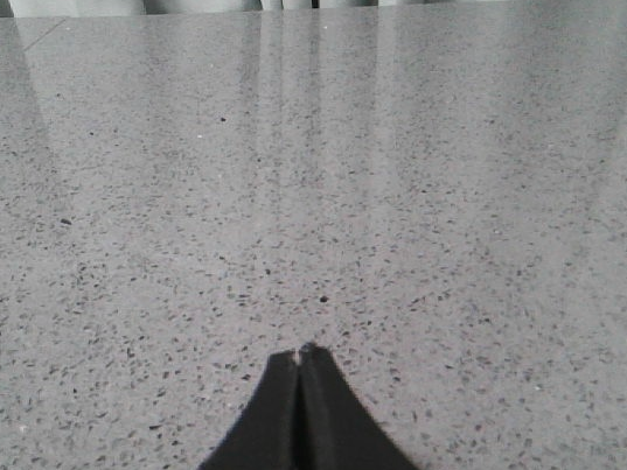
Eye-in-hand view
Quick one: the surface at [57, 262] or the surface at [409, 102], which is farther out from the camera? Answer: The surface at [409, 102]
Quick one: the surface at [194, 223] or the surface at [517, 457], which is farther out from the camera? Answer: The surface at [194, 223]
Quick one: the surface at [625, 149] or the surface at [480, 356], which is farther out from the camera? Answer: The surface at [625, 149]
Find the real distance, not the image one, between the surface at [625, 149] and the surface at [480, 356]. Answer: 17.5 cm
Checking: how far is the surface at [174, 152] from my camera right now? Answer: 31.0 cm
